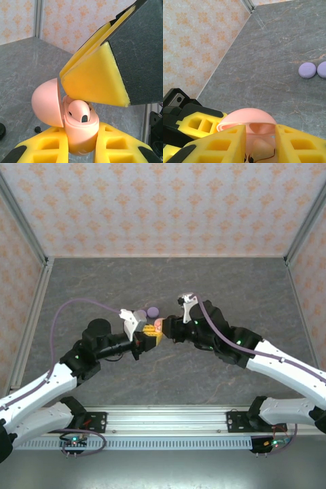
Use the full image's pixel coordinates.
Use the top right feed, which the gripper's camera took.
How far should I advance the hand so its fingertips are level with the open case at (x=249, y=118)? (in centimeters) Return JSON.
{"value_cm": 0.5}

